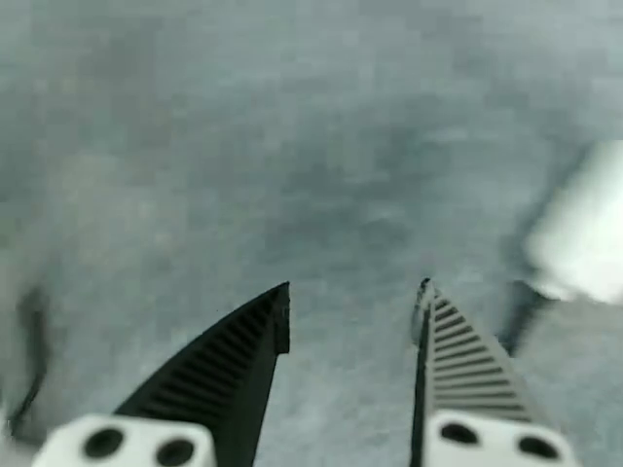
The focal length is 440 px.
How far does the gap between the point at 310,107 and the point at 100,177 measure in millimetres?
79

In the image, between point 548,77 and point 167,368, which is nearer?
point 167,368

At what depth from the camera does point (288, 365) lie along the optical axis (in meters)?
0.189

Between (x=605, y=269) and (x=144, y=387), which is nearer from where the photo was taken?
(x=144, y=387)

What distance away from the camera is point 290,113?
0.476 ft

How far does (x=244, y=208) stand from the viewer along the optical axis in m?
0.160

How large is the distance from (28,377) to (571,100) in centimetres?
24.2

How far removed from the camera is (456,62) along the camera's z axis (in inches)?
5.39

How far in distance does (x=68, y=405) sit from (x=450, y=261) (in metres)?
0.182

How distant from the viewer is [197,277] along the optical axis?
0.173m

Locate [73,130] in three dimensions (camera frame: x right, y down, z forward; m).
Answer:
(-0.081, -0.036, 0.151)

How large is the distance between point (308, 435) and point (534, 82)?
171 millimetres

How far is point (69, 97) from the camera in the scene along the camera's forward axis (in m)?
0.146

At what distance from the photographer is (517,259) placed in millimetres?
165

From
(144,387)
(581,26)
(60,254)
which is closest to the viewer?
(144,387)

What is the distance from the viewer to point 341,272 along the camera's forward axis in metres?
0.170

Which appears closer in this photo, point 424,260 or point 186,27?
point 186,27

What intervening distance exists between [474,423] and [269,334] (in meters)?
0.053

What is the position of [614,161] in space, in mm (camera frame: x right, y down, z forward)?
(103, -25, 148)

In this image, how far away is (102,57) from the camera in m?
0.141

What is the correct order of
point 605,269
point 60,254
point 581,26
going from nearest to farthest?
1. point 581,26
2. point 605,269
3. point 60,254

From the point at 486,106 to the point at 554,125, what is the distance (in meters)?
0.024

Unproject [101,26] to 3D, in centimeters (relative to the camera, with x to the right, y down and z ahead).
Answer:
(-6.4, -6.5, 13.7)
